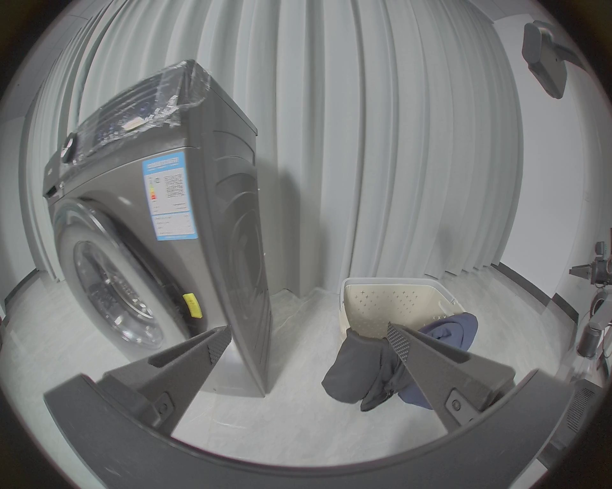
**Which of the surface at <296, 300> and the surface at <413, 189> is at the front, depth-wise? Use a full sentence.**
Of the surface at <296, 300> and the surface at <413, 189>, the one in front from the camera's view is the surface at <413, 189>.

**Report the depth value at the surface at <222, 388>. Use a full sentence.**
The camera sees the surface at <222, 388> at a depth of 387 millimetres.

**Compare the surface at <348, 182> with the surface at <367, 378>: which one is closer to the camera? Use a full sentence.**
In the depth comparison of the surface at <348, 182> and the surface at <367, 378>, the closer one is the surface at <367, 378>.

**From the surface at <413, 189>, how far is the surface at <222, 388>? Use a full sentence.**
The straight-line distance between the surface at <413, 189> and the surface at <222, 388> is 1161 millimetres.

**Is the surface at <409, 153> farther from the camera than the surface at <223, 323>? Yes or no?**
yes

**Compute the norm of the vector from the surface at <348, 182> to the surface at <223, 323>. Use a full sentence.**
Measured in 3D, the distance from the surface at <348, 182> to the surface at <223, 323> is 695 millimetres.

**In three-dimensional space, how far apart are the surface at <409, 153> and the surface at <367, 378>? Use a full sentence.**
The real-world distance between the surface at <409, 153> and the surface at <367, 378> is approximately 947 millimetres.

